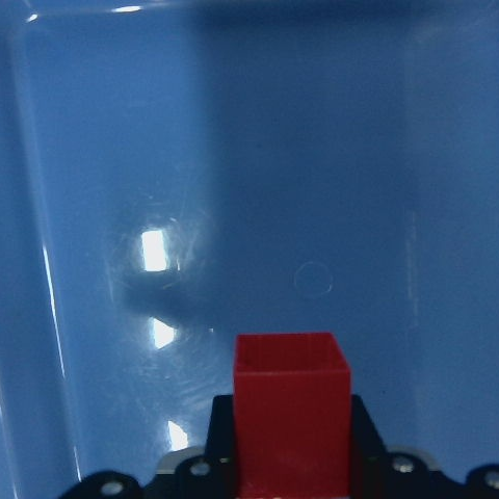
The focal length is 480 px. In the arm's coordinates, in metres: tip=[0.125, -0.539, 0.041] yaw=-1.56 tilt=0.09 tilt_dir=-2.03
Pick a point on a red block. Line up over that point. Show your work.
Red block: pixel (290, 412)
Where the gripper would land: (286, 423)
Offset right in the image: about -0.004 m
Offset up in the image: about 0.017 m
Image right, in the arm's axes = (cos(yaw), sin(yaw)) = (cos(-1.56), sin(-1.56)) = (0.011, -1.000)
Image up, in the arm's axes = (-sin(yaw), cos(yaw)) = (1.000, 0.011)
Move = offset right * image right + offset up * image up = -0.004 * (0.011, -1.000) + 0.017 * (1.000, 0.011) = (0.017, 0.004) m
New position = tip + move = (0.125, -0.539) + (0.017, 0.004) = (0.142, -0.535) m
Distance to move = sqrt(0.017^2 + 0.004^2) = 0.017 m
Lined up to begin with (within 0.02 m)? 0.017 < 0.02, so yes
